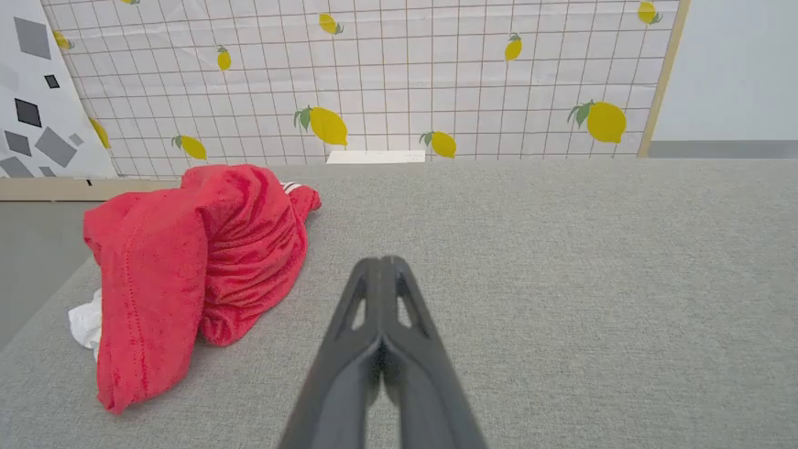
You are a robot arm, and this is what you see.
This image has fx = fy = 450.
dist the pale grey woven cushion at (692, 307) to the garment at (200, 245): 30.8 cm.
the pale grey woven cushion at (692, 307) z distance from camera: 28.1 cm.
grip width for the garment at (200, 245): 10.8 cm.
the garment at (200, 245) end-to-end length: 16.6 cm.
